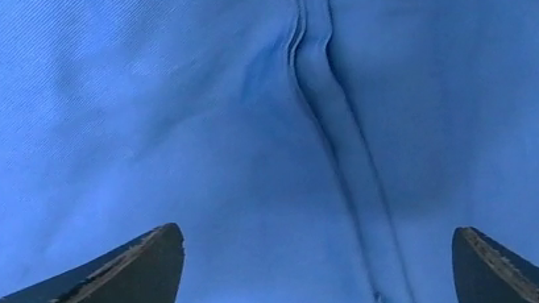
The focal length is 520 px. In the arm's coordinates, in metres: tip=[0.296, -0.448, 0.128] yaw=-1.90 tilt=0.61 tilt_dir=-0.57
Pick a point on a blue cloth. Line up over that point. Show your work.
Blue cloth: pixel (322, 61)
Where the gripper would land: (302, 181)
Offset right in the image ≈ 0.007 m
Offset up in the image ≈ 0.046 m
Image right, in the arm's axes = (cos(yaw), sin(yaw)) = (cos(-1.90), sin(-1.90)) = (-0.323, -0.946)
Image up, in the arm's axes = (-sin(yaw), cos(yaw)) = (0.946, -0.323)
Move = offset right * image right + offset up * image up = 0.007 * (-0.323, -0.946) + 0.046 * (0.946, -0.323) = (0.041, -0.021) m
Target = tip + move = (0.296, -0.448) + (0.041, -0.021) = (0.337, -0.469) m
Distance to move = sqrt(0.041^2 + (-0.021)^2) = 0.046 m
Lined up before moving (within 0.02 m)? 0.046 >= 0.02, so no
